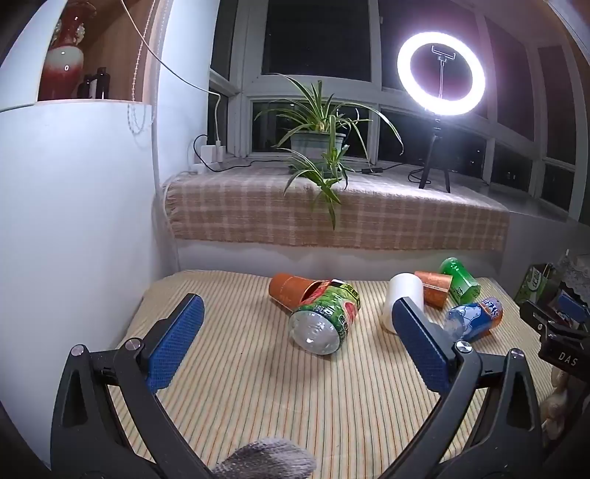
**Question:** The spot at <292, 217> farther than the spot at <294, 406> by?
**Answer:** 252 mm.

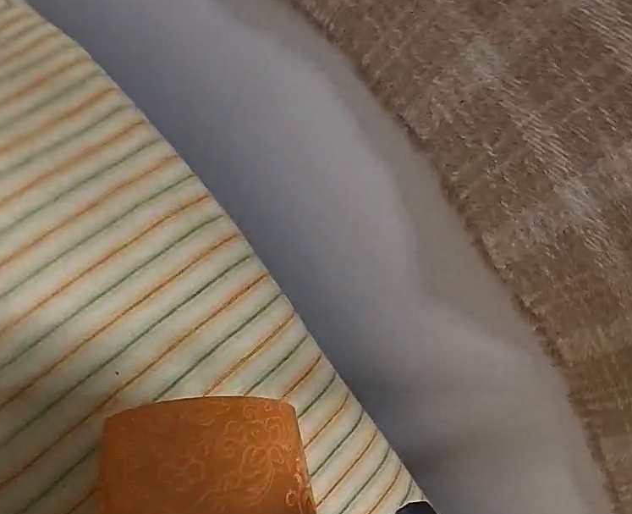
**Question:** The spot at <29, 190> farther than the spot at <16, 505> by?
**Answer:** 40 mm.

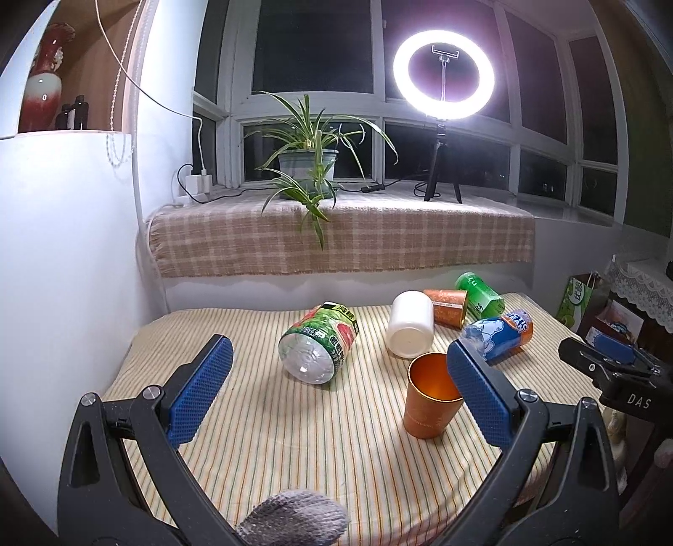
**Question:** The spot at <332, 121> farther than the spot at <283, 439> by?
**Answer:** 840 mm.

